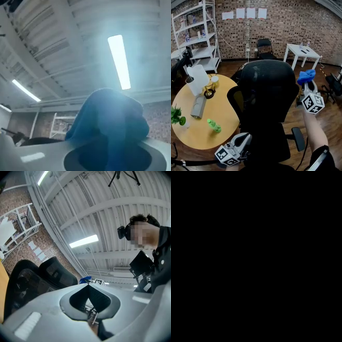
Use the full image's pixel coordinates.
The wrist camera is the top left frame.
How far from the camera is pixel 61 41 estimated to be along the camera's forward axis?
177.4cm

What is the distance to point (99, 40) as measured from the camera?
152.9cm

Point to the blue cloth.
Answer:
[109, 123]

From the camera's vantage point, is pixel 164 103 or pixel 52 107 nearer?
pixel 164 103

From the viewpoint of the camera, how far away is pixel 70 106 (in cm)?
325.1

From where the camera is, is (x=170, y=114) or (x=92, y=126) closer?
(x=92, y=126)

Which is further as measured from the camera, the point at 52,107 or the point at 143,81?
the point at 52,107

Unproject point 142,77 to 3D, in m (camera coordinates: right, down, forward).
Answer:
(1.552, -0.289, 1.807)

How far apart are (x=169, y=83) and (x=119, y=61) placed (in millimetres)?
2108

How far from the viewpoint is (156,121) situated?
1.322 meters

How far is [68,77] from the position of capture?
2601mm

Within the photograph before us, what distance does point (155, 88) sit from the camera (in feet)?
4.970

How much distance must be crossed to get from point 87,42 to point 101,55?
42.1 cm

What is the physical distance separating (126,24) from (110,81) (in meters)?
1.535

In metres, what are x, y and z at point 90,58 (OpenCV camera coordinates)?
(0.107, -0.638, 1.897)

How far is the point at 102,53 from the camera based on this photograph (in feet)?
5.675

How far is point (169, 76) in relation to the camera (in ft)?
4.631

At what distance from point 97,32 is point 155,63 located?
1.567 metres
